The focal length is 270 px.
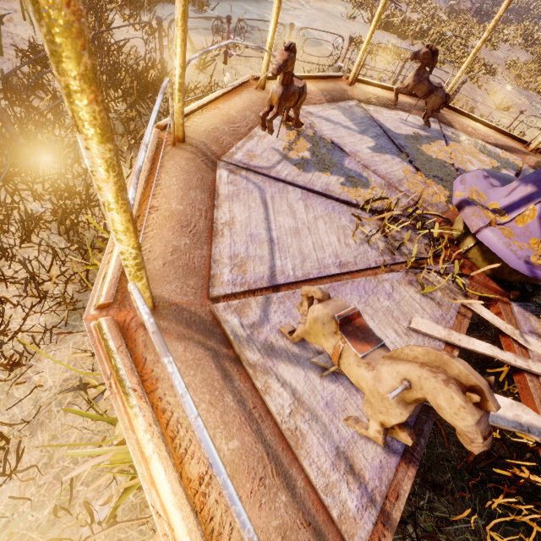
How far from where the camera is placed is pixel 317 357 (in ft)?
6.25

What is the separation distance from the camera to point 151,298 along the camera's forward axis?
1.66 metres

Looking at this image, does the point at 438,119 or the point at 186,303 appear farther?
the point at 438,119

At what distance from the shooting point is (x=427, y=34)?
15156 millimetres

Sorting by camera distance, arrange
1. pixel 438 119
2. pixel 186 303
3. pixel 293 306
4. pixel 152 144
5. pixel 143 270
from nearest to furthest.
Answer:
pixel 143 270
pixel 186 303
pixel 293 306
pixel 152 144
pixel 438 119

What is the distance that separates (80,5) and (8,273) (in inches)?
161

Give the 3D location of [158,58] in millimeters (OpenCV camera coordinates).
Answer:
(-2784, -5263, 6723)

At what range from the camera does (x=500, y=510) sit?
2594mm

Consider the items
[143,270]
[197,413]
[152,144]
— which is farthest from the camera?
[152,144]

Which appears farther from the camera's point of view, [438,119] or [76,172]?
[438,119]

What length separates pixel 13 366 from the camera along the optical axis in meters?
2.78

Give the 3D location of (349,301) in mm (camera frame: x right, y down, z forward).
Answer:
(668, 261, 2285)

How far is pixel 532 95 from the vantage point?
1620 cm

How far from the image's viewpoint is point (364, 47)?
439 cm

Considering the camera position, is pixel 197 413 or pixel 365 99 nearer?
pixel 197 413

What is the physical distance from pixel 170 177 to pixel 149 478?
7.29 feet

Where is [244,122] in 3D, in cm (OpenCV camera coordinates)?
(-33, -188, 342)

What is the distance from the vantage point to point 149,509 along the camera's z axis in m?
2.51

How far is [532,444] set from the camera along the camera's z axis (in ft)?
9.90

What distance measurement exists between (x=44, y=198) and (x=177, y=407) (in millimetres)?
4355

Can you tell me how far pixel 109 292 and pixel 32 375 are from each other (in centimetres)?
214

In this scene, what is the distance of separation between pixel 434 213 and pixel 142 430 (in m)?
3.52

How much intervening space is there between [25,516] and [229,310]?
8.34ft
